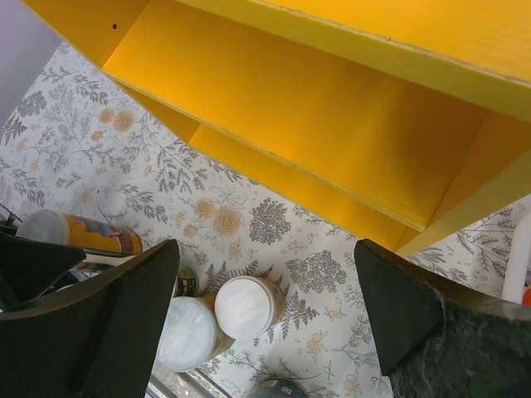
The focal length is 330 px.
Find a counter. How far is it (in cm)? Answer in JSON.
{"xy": [315, 124], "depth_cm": 24.6}
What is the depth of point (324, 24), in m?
0.087
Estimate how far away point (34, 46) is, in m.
0.643
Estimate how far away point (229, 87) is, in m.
0.274
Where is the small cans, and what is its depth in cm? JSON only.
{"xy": [246, 306], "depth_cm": 34.3}
